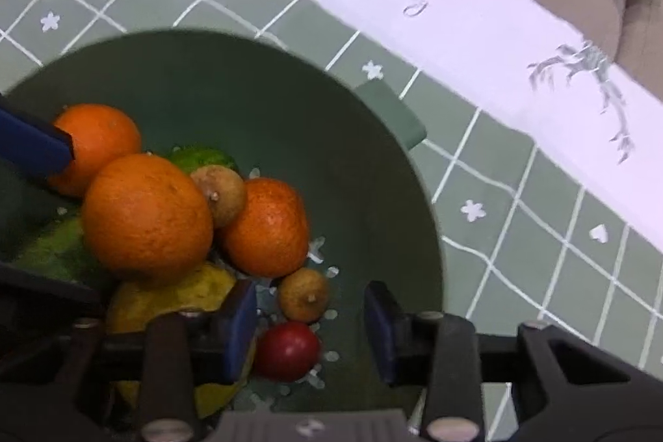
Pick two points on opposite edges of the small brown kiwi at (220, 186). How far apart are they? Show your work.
True span: about 2.2 cm
Edge pixels: (210, 165), (235, 217)
Apparent span = sqrt((235 - 210)^2 + (217 - 165)^2) = 58 px
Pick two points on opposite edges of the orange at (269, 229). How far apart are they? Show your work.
True span: about 3.3 cm
Edge pixels: (238, 214), (308, 249)
Apparent span = sqrt((308 - 238)^2 + (249 - 214)^2) = 78 px
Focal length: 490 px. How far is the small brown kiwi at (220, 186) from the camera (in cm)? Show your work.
Depth = focal length * true span / apparent span = 490 * 2.2 / 58 = 18.6 cm
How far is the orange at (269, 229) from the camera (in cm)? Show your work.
Depth = focal length * true span / apparent span = 490 * 3.3 / 78 = 20.7 cm
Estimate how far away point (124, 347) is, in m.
0.090
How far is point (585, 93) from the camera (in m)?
0.333
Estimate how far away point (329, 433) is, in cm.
5.3
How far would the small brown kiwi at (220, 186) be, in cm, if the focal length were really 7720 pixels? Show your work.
Depth = focal length * true span / apparent span = 7720 * 2.2 / 58 = 292.8 cm
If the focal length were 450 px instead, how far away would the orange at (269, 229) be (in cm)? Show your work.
Depth = focal length * true span / apparent span = 450 * 3.3 / 78 = 19.0 cm
